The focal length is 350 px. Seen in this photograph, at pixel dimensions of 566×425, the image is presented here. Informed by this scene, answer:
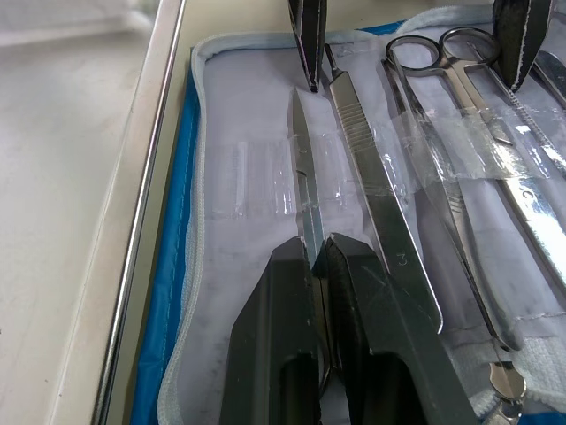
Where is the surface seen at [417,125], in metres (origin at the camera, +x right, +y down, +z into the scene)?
(0.048, -0.030, 0.123)

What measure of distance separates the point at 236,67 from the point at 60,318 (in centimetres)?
11.9

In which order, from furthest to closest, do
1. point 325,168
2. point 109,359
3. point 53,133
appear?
point 53,133 > point 325,168 > point 109,359

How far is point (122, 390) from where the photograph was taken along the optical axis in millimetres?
87

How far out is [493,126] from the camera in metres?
0.120

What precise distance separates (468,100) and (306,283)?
103 millimetres

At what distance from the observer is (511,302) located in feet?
0.282

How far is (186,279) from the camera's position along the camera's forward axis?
100 millimetres

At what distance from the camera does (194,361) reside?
8.6cm

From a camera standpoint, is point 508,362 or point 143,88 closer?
point 508,362

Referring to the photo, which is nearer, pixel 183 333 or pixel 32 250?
pixel 183 333

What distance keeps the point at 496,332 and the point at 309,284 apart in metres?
0.050

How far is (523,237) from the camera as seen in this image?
0.312 feet

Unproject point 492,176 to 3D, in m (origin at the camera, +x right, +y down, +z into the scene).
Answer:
(0.064, -0.011, 0.107)

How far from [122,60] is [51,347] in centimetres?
14.0

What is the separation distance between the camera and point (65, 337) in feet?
0.343

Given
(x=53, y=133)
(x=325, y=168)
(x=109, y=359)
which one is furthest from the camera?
(x=53, y=133)

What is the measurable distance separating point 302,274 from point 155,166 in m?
0.084

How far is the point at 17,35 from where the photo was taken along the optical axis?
0.636ft

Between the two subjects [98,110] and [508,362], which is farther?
[98,110]

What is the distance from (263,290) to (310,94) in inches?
3.81

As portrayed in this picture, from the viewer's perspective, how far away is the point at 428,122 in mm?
123

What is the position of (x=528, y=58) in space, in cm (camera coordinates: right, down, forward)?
(8.9, -5.5, 12.5)
